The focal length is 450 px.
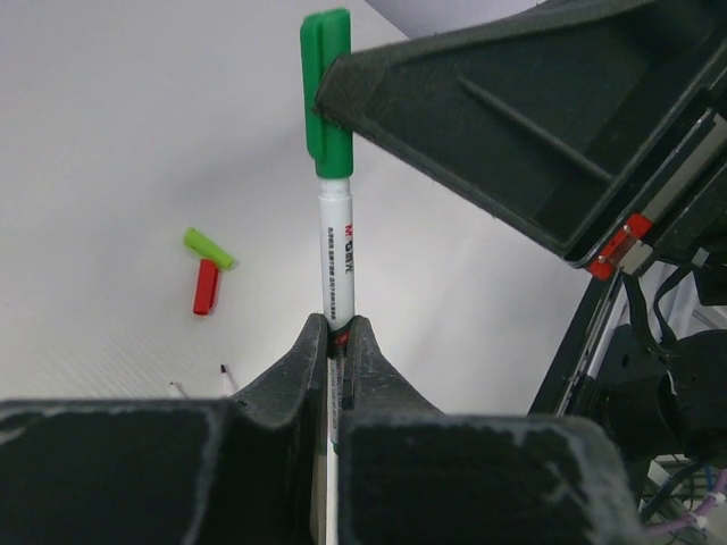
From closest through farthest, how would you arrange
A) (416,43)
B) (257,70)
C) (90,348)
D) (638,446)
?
(416,43), (90,348), (638,446), (257,70)

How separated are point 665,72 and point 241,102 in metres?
0.379

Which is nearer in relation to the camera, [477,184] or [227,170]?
[477,184]

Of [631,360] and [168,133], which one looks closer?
[168,133]

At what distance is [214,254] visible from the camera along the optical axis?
33.8 centimetres

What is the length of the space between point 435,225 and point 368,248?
80 millimetres

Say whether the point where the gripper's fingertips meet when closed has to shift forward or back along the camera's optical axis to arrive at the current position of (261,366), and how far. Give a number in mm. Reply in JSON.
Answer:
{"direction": "forward", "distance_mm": 172}

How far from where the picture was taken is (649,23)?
0.109 metres

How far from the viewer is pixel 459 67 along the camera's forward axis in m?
0.111

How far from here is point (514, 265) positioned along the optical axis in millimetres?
447

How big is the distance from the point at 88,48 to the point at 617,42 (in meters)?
0.437

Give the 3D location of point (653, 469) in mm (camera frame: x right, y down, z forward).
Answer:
(262, 174, 394)

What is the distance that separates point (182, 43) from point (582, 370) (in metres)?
0.497

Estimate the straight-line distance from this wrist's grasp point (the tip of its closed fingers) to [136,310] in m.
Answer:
0.225

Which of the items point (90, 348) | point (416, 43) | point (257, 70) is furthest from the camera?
point (257, 70)

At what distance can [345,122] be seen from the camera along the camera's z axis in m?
0.112

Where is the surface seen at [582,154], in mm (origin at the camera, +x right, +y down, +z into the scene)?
(60, -33, 120)

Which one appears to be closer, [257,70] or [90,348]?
[90,348]

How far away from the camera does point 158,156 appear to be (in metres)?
0.367

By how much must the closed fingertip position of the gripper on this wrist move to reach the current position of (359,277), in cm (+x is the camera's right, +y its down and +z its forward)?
(-0.3, -1.7, 23.2)

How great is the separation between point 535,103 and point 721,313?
21.84 inches

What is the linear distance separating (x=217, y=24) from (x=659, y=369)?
1.862ft

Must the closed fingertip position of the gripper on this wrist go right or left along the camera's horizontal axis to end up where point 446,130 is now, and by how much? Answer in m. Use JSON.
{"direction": "right", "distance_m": 0.021}

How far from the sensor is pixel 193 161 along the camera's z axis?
375 millimetres

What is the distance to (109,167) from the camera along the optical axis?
347 mm

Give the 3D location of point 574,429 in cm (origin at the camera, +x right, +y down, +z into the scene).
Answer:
(1.6, 1.2, 3.4)

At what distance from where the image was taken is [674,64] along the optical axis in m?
0.112
